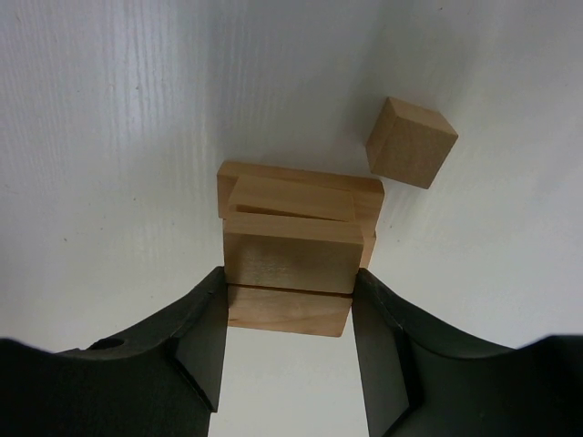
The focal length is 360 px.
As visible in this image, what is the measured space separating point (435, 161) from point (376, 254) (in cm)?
7.3

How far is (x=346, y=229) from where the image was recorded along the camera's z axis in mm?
131

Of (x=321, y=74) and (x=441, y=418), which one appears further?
(x=321, y=74)

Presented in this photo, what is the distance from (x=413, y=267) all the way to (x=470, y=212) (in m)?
0.043

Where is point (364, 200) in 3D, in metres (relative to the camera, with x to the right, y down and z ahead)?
(0.030, -0.010, 0.161)

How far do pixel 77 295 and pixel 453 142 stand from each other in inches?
9.35

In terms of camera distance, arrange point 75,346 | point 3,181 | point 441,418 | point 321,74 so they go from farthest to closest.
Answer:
point 75,346
point 3,181
point 321,74
point 441,418

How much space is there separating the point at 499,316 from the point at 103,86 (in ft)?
0.806

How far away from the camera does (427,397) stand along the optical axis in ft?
0.212

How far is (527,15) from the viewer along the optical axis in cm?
12.6

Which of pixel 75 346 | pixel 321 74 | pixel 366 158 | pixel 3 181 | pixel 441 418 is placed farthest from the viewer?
pixel 75 346

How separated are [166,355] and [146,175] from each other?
0.124 m

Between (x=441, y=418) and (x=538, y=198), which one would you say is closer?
(x=441, y=418)

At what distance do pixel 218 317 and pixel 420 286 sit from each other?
0.132 metres

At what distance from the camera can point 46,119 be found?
0.529 feet

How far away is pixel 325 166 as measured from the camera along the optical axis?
166mm

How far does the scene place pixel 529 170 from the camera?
0.160 metres

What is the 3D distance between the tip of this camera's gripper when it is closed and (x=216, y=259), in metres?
0.071

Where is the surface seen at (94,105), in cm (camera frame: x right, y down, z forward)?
(-9.0, -5.2, 15.6)

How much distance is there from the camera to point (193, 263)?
8.18 inches

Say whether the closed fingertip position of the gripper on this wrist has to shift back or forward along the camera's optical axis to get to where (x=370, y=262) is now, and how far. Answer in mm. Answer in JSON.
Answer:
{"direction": "forward", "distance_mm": 50}

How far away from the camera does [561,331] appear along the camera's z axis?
8.76 inches

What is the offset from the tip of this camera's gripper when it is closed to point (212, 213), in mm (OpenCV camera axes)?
(-42, -26, 37)

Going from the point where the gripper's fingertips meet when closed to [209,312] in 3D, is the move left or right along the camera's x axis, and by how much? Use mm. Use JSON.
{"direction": "left", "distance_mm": 23}

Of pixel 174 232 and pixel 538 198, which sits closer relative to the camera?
pixel 538 198

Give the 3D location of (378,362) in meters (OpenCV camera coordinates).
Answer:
(0.023, 0.040, 0.102)

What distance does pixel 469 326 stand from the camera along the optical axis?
0.225 metres
